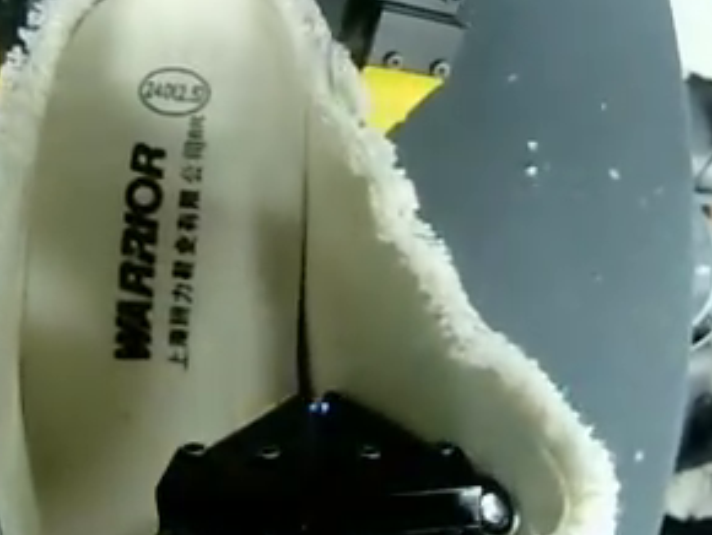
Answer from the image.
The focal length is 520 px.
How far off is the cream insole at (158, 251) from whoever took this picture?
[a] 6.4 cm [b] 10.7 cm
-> [b] 10.7 cm
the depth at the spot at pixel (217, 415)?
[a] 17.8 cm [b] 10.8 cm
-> [b] 10.8 cm
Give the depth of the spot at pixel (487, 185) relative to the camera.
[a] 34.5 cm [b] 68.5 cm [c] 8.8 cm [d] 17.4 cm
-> [d] 17.4 cm
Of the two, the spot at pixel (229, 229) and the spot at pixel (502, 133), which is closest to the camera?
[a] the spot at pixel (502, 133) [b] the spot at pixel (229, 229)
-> [b] the spot at pixel (229, 229)
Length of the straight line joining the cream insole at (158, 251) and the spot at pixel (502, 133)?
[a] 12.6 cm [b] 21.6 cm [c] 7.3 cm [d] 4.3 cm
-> [a] 12.6 cm
